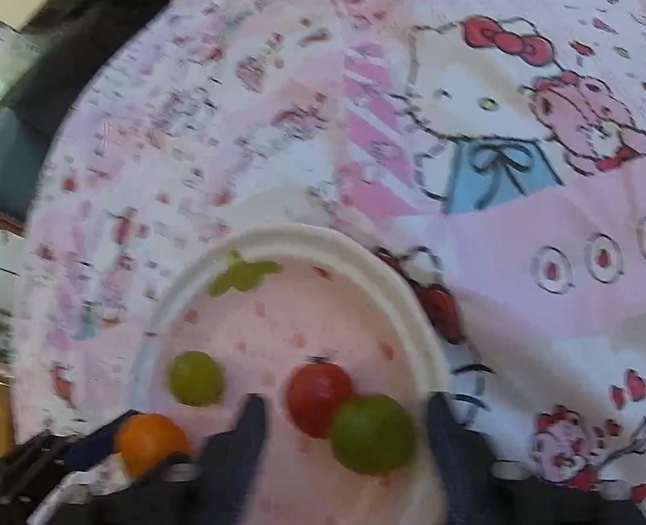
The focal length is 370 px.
Of the green fruit seen at (372, 434) and the spot at pixel (575, 513), which sits deeper in the scene?
green fruit seen at (372, 434)
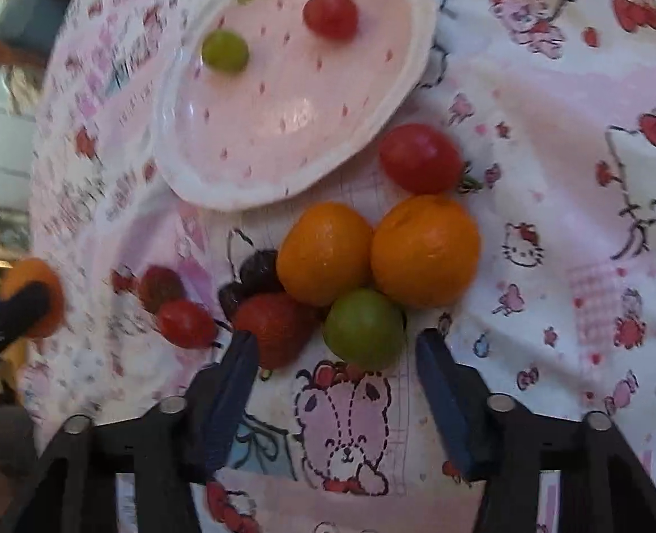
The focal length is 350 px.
Of the spot at pixel (433, 493) and the green grape seen at (226, 51), which sits deeper in the scene?
green grape seen at (226, 51)
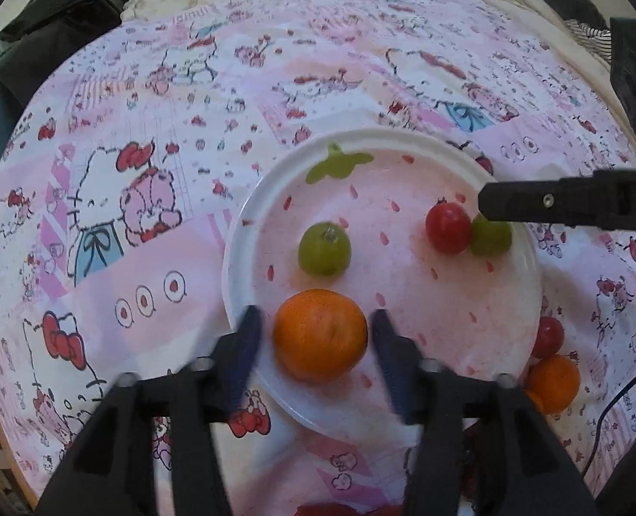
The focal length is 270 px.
Of the plate seen at (244, 246) and the orange seen at (319, 335), which sits deeper in the scene?
plate
